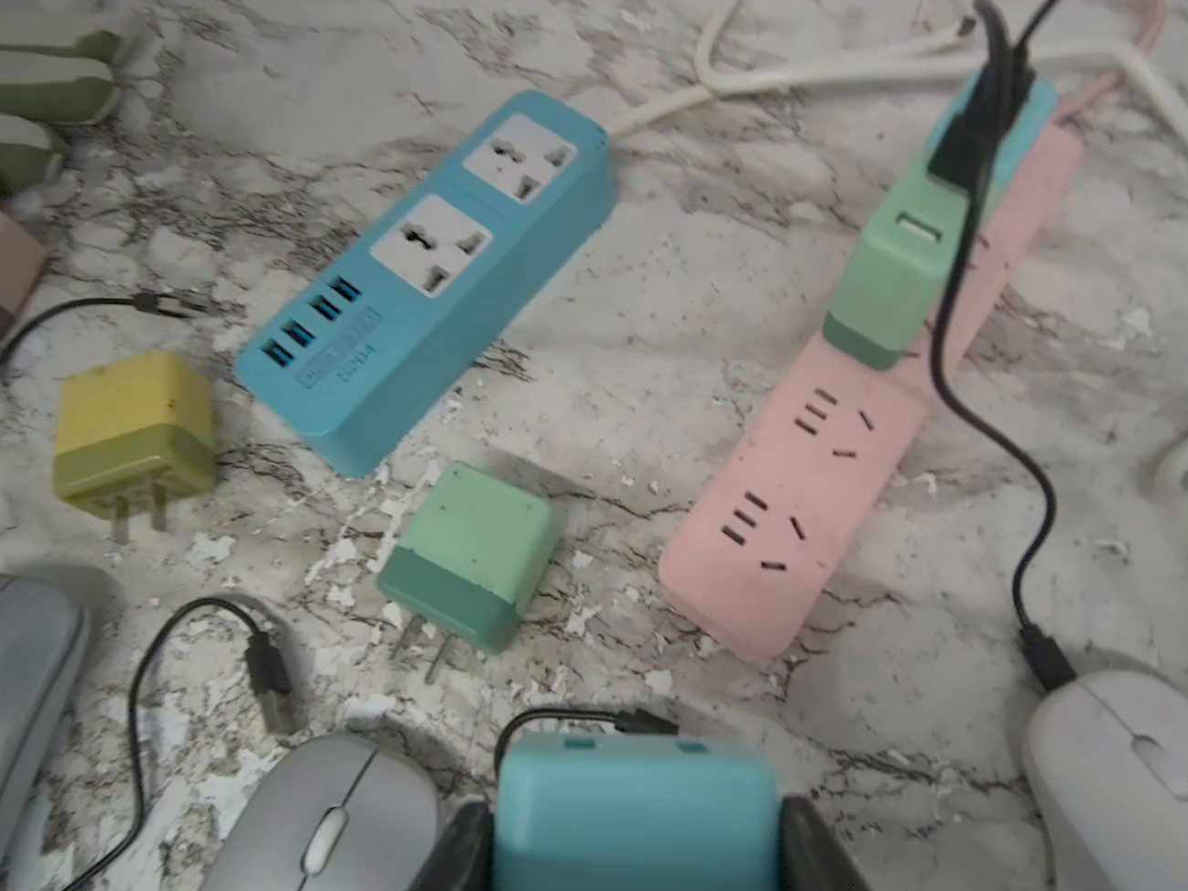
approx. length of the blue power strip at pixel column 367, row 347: 15.6 centimeters
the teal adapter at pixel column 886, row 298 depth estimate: 17.6 centimeters
